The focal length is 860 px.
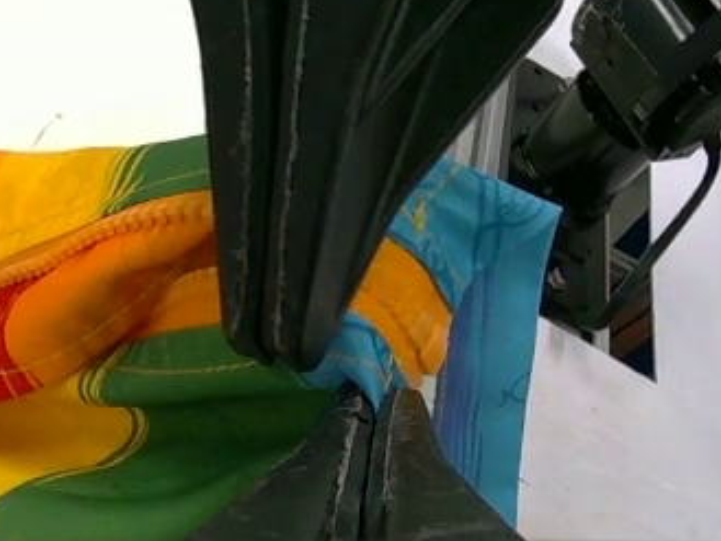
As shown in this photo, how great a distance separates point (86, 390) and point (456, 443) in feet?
0.250

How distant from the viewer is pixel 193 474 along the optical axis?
0.154 metres

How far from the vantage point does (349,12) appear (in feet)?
0.327

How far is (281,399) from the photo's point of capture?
0.146m

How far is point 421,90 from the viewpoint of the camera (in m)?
0.134

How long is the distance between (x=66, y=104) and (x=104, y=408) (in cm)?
24.3

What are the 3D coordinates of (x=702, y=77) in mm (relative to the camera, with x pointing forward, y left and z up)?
(389, -157, 88)

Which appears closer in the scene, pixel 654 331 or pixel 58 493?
pixel 58 493

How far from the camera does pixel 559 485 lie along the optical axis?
0.378 m

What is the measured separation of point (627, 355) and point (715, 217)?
181mm

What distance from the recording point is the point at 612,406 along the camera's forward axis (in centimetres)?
42.7

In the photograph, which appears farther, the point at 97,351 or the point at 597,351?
the point at 597,351

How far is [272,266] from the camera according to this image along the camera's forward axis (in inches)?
4.51

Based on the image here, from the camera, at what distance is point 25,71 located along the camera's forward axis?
1.239 feet

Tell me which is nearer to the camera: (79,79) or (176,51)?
(79,79)

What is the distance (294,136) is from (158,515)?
0.250 ft

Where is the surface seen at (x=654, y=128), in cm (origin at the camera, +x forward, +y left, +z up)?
(41.1, -14.2, 6.9)

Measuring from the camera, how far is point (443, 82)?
13.6cm

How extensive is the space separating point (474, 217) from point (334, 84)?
6.9 cm

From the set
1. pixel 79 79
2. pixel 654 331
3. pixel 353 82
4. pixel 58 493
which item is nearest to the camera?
pixel 353 82

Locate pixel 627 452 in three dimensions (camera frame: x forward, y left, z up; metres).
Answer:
(0.413, -0.132, -0.090)

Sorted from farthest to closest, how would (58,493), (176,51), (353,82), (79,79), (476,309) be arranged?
(176,51) → (79,79) → (476,309) → (58,493) → (353,82)

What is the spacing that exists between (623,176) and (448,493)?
0.403 m
